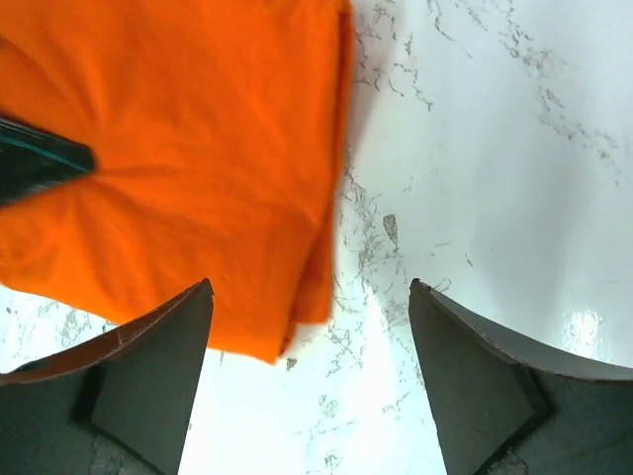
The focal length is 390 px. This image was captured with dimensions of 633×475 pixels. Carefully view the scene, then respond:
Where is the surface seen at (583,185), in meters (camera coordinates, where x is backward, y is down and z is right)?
(-0.159, -0.022, 0.111)

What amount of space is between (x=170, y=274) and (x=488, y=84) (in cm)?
19.5

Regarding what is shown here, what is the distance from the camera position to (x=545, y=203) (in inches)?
6.51

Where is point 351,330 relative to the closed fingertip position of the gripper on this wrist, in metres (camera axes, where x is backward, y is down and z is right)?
(-0.061, 0.029, 0.022)

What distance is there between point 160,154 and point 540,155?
7.59 inches

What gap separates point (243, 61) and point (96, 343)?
0.559 ft

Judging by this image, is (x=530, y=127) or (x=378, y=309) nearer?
(x=530, y=127)

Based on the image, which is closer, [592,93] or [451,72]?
[592,93]

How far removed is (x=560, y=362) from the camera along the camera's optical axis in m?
0.074

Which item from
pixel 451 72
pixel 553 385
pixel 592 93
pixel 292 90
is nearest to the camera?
pixel 553 385

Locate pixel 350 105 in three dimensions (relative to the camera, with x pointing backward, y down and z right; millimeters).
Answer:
(-210, -72, 20)

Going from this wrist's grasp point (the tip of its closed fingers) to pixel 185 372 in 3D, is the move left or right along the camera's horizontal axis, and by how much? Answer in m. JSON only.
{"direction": "left", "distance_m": 0.037}

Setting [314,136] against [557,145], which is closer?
[557,145]

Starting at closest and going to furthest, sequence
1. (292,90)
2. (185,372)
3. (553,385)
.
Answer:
(553,385) → (185,372) → (292,90)

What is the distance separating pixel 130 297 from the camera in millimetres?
229

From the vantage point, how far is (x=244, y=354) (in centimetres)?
22.9

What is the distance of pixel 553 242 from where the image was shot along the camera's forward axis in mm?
164

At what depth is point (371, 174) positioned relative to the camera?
0.204m

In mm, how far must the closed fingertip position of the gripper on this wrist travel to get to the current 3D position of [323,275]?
65

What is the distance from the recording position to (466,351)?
0.095 metres

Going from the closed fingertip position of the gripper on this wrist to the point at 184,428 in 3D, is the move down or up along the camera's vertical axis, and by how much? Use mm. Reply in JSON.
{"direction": "down", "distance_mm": 37}

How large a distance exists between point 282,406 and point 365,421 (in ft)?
0.176

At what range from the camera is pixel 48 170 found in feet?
0.643

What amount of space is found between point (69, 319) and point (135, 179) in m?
0.202

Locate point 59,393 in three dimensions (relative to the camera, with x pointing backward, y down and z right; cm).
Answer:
(-6.1, 2.5, -4.1)

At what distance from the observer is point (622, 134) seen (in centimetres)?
15.2

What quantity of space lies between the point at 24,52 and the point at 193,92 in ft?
0.266
